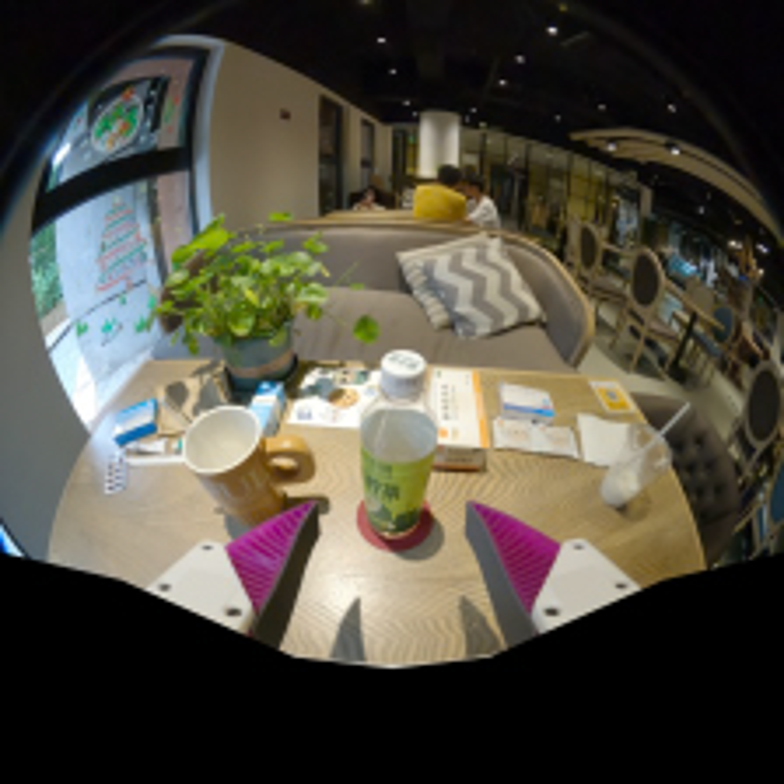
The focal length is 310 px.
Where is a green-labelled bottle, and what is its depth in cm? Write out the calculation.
Position in the image: (397, 435)
Edge pixels: (362, 444), (435, 444)
Size in pixels = 435 - 362 = 73 px
Real size ~ 5.5 cm
Depth = focal length * real size / size in pixels = 310 * 5.5 / 73 = 23.4 cm
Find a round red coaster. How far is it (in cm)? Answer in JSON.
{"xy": [418, 533], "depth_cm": 32.6}
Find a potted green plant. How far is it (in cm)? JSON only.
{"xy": [243, 292], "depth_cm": 37.2}
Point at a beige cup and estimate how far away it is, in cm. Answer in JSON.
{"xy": [225, 446], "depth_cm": 29.7}
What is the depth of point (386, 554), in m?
0.304
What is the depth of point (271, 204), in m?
1.935
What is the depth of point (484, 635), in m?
0.225
